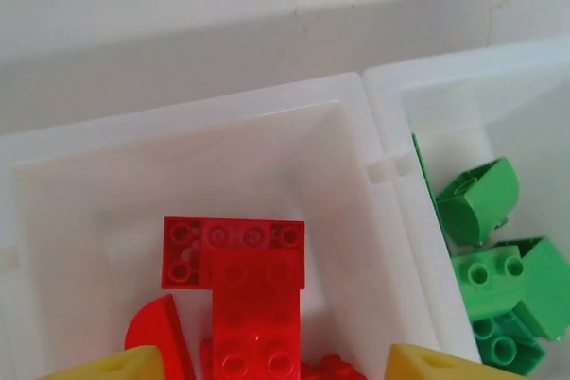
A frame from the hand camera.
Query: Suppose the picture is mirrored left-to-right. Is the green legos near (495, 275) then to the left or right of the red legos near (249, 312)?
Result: left
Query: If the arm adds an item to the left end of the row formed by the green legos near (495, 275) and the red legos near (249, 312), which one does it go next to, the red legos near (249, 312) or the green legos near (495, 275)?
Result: the red legos
